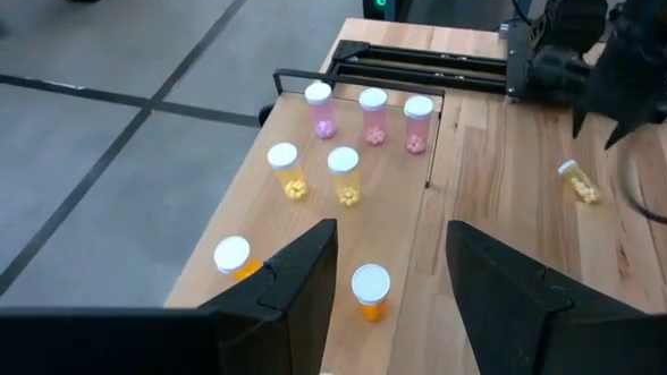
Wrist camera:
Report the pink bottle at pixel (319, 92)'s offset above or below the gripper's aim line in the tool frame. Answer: 6 millimeters up
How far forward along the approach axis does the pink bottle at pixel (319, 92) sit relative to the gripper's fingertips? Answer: 281 millimeters
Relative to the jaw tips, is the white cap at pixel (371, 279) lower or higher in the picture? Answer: Lower
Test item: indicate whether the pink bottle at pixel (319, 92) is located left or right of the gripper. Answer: Left
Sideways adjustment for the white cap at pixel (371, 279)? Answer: 6 millimeters left
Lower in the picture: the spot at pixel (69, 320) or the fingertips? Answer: The spot at pixel (69, 320)
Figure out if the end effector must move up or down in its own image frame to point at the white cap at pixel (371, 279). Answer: Down
